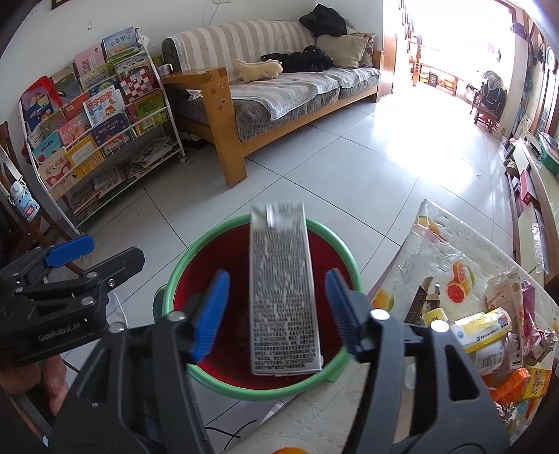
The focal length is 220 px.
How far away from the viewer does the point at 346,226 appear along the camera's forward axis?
0.862m

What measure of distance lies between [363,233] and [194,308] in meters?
0.845

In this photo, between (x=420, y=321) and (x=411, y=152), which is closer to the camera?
(x=420, y=321)

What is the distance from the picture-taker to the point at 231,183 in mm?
1054

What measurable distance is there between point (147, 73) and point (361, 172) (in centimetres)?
135.6

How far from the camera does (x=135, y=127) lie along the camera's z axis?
0.929m

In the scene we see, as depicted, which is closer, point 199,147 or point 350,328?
point 350,328

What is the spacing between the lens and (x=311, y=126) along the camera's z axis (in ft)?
4.775

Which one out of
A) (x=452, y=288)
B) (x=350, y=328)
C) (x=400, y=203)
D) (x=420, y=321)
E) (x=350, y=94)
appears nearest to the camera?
(x=350, y=328)

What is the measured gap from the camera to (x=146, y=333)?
6.5 cm

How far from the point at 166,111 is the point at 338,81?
111.6 centimetres

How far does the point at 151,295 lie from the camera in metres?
0.702

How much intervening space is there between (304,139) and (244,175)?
0.524 m

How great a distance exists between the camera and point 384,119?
1.561m

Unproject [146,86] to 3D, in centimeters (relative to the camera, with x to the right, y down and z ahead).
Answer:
(-75.4, -75.9, 89.1)

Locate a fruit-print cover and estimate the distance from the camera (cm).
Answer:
[430, 251], 27.3 cm

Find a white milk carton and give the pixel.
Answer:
(283, 293)

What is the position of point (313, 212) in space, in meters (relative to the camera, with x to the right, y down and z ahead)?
(0.152, -0.027, 0.924)

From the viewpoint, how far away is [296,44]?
4.573 feet
